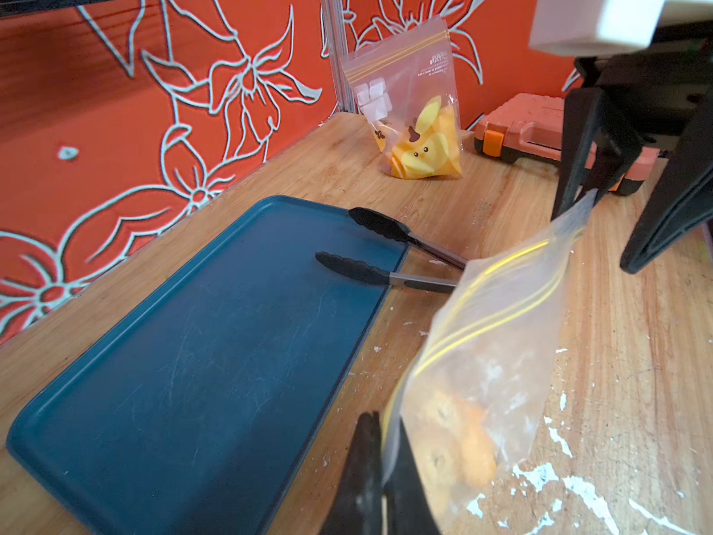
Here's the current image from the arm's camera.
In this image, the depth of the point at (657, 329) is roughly 28cm.
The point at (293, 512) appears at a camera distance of 23cm.
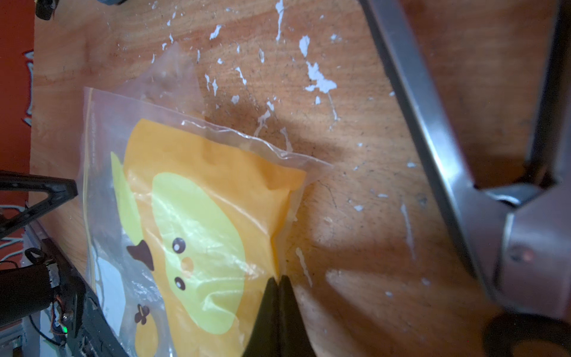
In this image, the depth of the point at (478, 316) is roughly 7cm.
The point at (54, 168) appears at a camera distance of 35cm.
